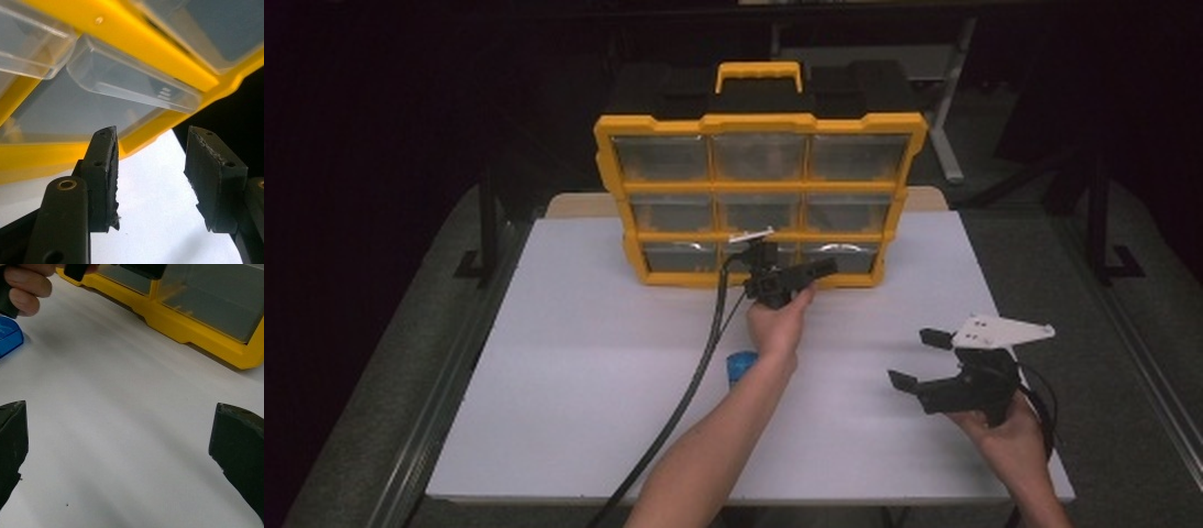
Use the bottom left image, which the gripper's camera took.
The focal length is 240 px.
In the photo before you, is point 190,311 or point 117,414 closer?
point 117,414

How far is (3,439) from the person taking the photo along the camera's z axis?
0.232 feet

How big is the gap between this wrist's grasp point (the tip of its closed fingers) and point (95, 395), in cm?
10.7

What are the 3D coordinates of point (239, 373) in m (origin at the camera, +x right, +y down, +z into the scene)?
(0.103, -0.022, 0.251)

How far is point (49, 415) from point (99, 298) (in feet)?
0.68

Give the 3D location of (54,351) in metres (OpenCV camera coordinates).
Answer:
(-0.085, -0.049, 0.251)

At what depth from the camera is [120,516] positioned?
0.501 ft

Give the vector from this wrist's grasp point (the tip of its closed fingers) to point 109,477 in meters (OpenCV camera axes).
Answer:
(-0.008, 0.049, 0.056)

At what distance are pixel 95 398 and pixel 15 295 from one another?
106 mm

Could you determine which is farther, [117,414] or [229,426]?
[117,414]

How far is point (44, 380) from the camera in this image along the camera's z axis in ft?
0.73

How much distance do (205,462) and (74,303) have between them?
259 millimetres

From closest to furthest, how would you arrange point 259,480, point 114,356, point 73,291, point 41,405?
point 259,480 → point 41,405 → point 114,356 → point 73,291

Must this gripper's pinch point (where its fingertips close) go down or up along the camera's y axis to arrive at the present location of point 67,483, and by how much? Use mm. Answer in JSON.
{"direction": "down", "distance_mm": 53}

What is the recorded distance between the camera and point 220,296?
0.770ft

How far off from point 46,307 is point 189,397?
22.2cm

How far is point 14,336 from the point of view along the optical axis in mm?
242

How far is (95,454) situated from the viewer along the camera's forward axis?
0.18 metres

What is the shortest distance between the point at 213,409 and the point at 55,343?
0.17 metres

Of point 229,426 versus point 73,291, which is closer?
point 229,426

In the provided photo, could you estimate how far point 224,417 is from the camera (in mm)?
96

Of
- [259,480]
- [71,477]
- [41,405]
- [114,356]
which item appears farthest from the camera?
[114,356]

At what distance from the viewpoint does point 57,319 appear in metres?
0.29

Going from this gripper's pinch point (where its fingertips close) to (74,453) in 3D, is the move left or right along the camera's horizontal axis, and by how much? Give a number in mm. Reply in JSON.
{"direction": "left", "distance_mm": 35}

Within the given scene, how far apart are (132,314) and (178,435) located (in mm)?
179

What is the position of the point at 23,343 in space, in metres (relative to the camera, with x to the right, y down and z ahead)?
(-0.123, -0.060, 0.256)

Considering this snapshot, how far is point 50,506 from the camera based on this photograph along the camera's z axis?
0.15 meters
